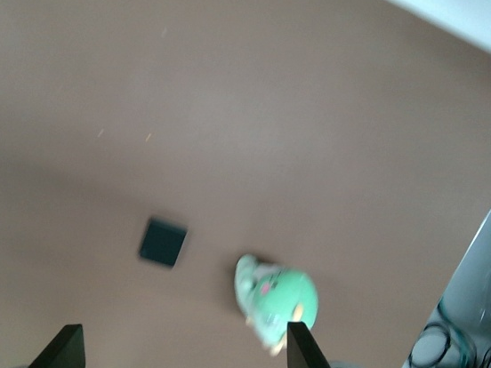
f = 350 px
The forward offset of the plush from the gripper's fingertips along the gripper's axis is 35 centimetres.
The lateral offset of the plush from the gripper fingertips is 12 centimetres right.
